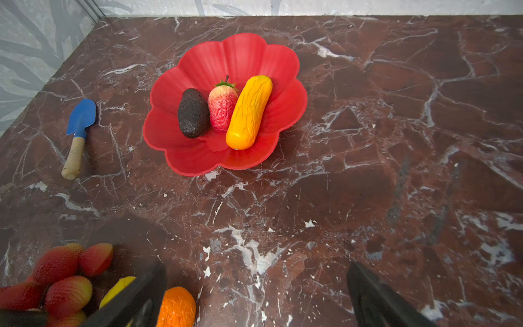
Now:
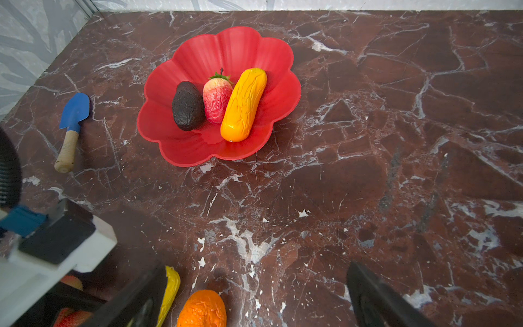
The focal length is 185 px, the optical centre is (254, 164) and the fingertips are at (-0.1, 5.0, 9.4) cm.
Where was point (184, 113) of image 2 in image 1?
[189, 121]
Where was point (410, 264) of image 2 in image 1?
[419, 278]
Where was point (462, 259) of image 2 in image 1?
[474, 274]
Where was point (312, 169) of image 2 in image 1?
[318, 178]
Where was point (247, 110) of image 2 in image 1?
[252, 118]
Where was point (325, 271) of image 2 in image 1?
[332, 283]
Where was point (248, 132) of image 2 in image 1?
[254, 140]
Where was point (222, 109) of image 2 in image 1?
[228, 116]
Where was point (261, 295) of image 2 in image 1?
[267, 307]
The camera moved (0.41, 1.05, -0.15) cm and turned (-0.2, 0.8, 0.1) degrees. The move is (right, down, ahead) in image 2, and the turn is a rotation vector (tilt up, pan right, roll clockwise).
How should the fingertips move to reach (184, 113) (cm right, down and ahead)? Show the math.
Match in image 1: (189, 121)
Lens distortion: small
Without the rotation = (189, 121) rotated by (0.2, -0.8, -0.1) degrees = (186, 120)
Disparity in y = 120 - 113 = 7 px, too small to triangulate
Estimated depth ≈ 27.6 cm
Right of the camera ≈ -10.5 cm
Down from the camera ≈ -7.1 cm
From the fingertips = (right, down, depth) - fingertips = (-10.5, -7.1, 27.6) - (-0.1, 5.0, 9.4) = (-10.4, -12.1, 18.2) cm
Between the fingers? no
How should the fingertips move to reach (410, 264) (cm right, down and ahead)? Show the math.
Match in image 1: (419, 278)
Lens distortion: small
Without the rotation = (419, 278) rotated by (0.2, -0.8, -0.1) degrees = (414, 275)
Disparity in y = 275 - 264 = 11 px
Pixels from centre = 275 - 164 = 111 px
Depth = (focal length * move down - pixels from centre * move ahead) / disparity = (185 * 1.05 - 111 * (-0.15)) / 11 = (194.25 - (-16.65)) / 11 = 210.9 / 11 = 19.2 cm
Right of the camera ≈ 16.2 cm
Down from the camera ≈ 9.7 cm
From the fingertips = (right, down, depth) - fingertips = (16.2, 9.7, 19.2) - (-0.1, 5.0, 9.4) = (16.3, 4.7, 9.8) cm
Between the fingers? no
